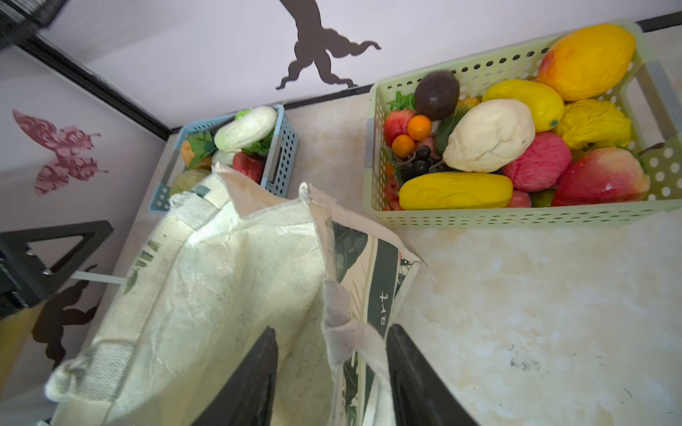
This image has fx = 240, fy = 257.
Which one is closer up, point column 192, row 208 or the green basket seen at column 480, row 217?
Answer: Point column 192, row 208
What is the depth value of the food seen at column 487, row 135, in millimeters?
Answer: 245 mm
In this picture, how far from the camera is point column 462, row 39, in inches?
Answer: 16.5 in
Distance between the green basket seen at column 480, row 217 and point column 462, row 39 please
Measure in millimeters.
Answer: 324 mm
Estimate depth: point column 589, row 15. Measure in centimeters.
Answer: 36.0 cm
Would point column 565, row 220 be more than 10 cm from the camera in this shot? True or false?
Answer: True
